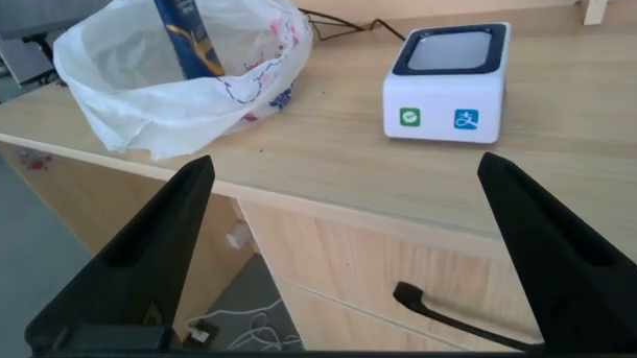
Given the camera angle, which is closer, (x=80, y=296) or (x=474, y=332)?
(x=80, y=296)

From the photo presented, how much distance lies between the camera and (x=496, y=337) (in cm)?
25.6

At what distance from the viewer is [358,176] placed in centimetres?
29.5

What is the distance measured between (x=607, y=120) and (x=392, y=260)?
0.689 feet

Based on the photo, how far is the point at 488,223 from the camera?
8.89 inches

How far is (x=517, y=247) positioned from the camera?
0.099m

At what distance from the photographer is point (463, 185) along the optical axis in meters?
0.258

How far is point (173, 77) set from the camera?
535 mm

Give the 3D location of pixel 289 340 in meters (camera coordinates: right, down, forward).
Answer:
(-0.096, 0.545, 1.172)

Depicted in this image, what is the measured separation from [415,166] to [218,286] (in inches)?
49.19

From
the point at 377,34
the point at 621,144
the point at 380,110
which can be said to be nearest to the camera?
the point at 621,144

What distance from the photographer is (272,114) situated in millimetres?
429

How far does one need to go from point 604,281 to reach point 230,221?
134.5 centimetres

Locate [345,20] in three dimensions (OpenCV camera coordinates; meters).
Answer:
(0.052, -0.306, 0.675)

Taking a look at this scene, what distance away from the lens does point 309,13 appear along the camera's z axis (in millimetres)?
685

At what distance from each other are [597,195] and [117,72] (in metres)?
0.533

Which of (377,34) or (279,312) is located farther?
(279,312)
